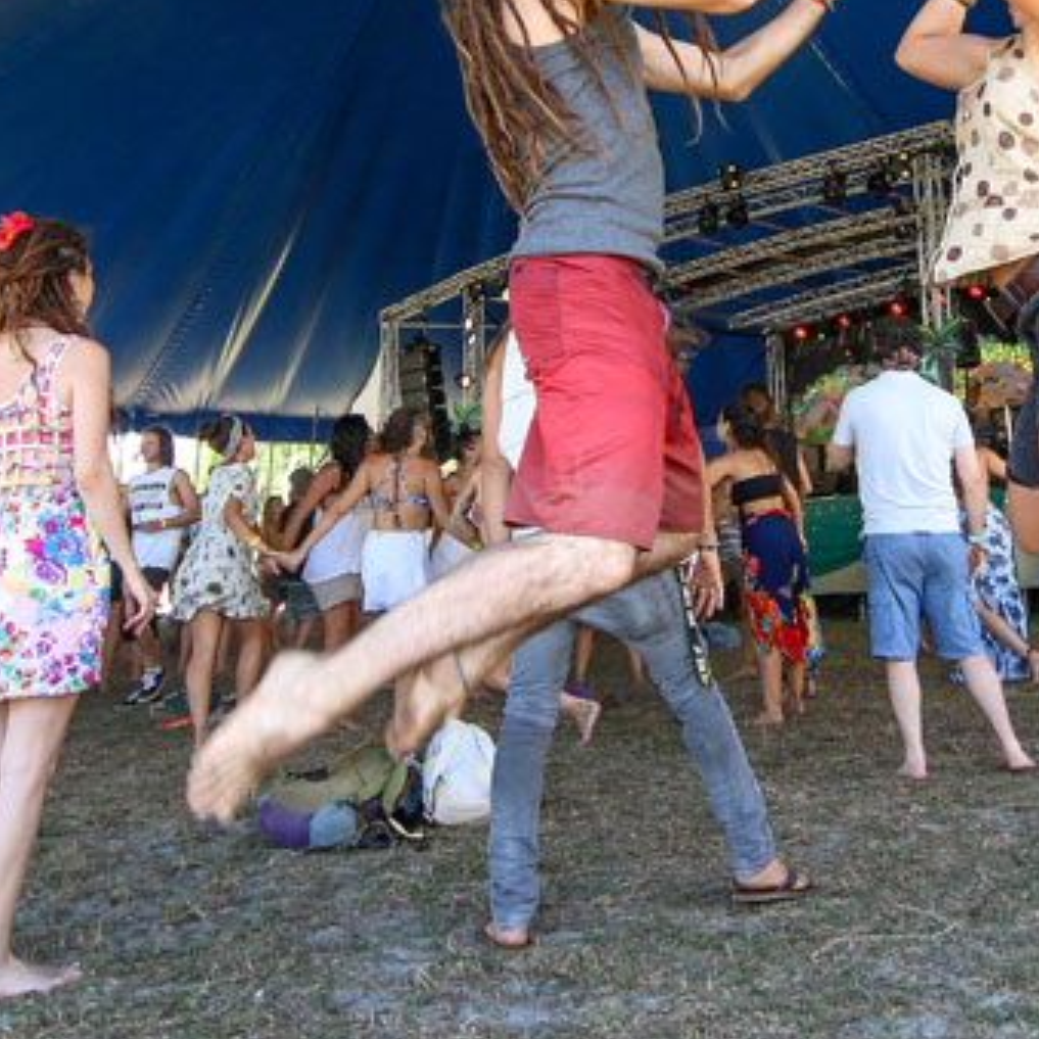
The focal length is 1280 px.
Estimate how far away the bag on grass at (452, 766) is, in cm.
441.8
